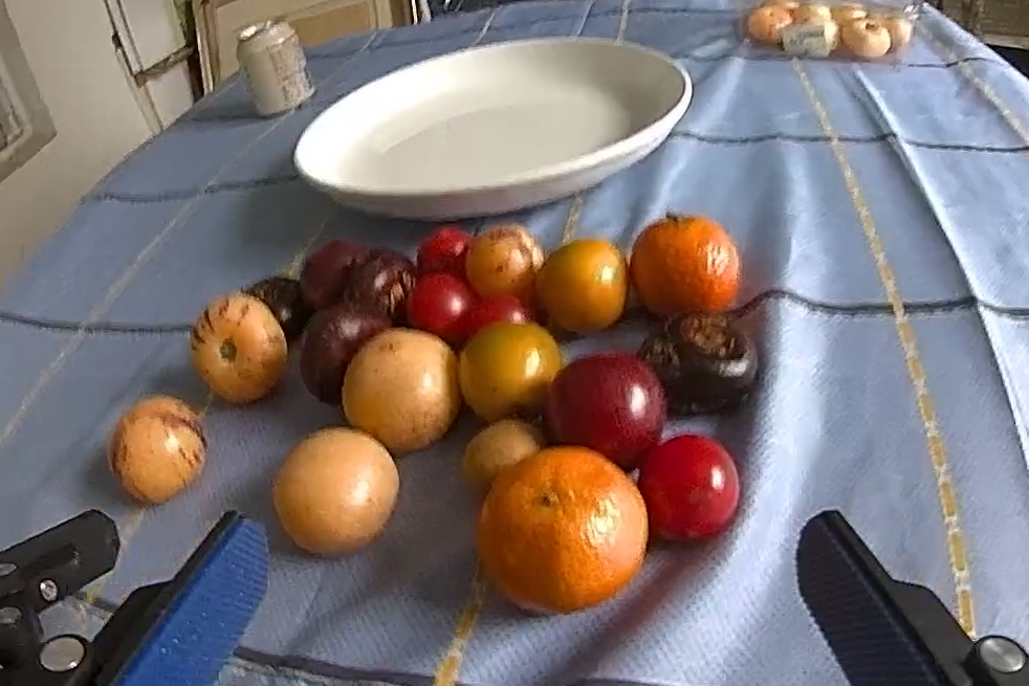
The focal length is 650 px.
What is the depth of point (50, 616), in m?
0.191
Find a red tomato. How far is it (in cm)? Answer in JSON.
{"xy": [687, 479], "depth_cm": 17.9}
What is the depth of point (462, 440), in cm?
23.2
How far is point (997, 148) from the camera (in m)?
0.327
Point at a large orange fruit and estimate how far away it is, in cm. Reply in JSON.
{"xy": [560, 530], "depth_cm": 15.8}
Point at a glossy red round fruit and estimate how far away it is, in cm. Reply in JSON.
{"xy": [443, 251], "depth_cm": 28.4}
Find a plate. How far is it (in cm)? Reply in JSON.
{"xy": [513, 124], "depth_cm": 42.6}
